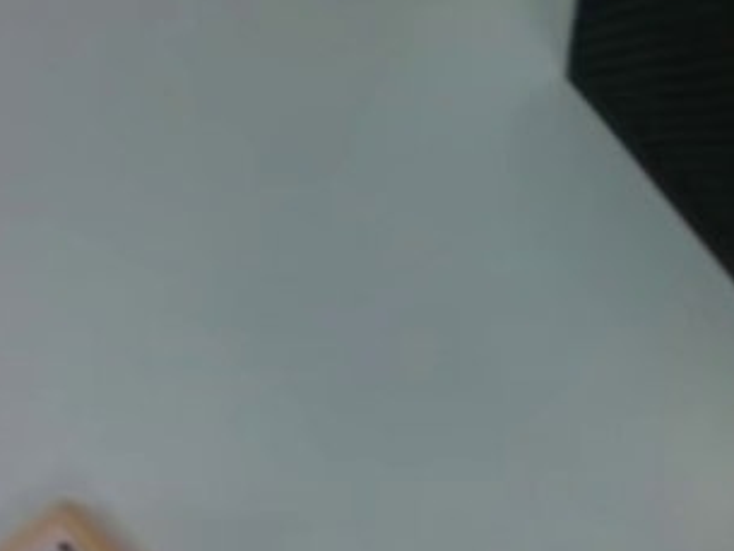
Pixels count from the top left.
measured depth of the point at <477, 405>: 23.9 cm
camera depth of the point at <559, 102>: 25.8 cm
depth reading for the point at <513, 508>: 23.3 cm
